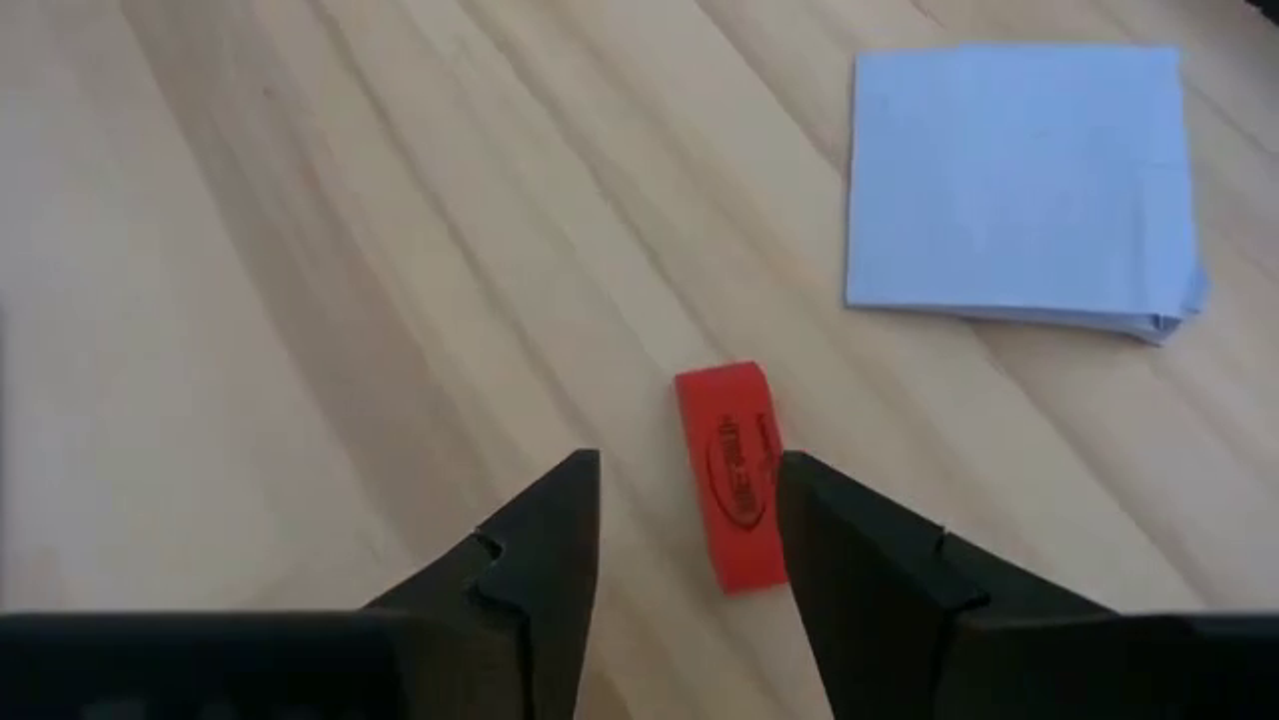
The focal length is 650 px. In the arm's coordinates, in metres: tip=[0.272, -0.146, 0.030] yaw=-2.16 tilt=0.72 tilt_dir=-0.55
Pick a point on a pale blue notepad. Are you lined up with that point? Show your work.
Pale blue notepad: at (1024, 213)
Where the gripper would land if lowered vertically: (686, 514)
Gap right in the image: about 0.090 m
Gap up in the image: about 0.077 m
Image right, in the arm's axes = (cos(yaw), sin(yaw)) = (cos(-2.16), sin(-2.16)) = (-0.556, -0.831)
Image up, in the arm's axes = (-sin(yaw), cos(yaw)) = (0.831, -0.556)
Move = gap right * image right + gap up * image up = 0.090 * (-0.556, -0.831) + 0.077 * (0.831, -0.556) = (0.014, -0.118) m
Goal = tip + move = (0.272, -0.146) + (0.014, -0.118) = (0.286, -0.264) m
Distance to move = sqrt(0.014^2 + (-0.118)^2) = 0.119 m
Lined up (within 0.02 m)? 0.119 >= 0.02, so no
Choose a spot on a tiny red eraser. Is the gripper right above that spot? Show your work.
Tiny red eraser: at (726, 401)
Where the gripper would land if lowered vertically: (686, 514)
Gap right in the image: about 0.009 m
Gap up in the image: about 0.024 m
Image right, in the arm's axes = (cos(yaw), sin(yaw)) = (cos(-2.16), sin(-2.16)) = (-0.556, -0.831)
Image up, in the arm's axes = (-sin(yaw), cos(yaw)) = (0.831, -0.556)
Move = gap right * image right + gap up * image up = 0.009 * (-0.556, -0.831) + 0.024 * (0.831, -0.556) = (0.015, -0.021) m
Goal = tip + move = (0.272, -0.146) + (0.015, -0.021) = (0.287, -0.167) m
Distance to move = sqrt(0.015^2 + (-0.021)^2) = 0.026 m
Lined up (within 0.02 m)? 0.026 >= 0.02, so no
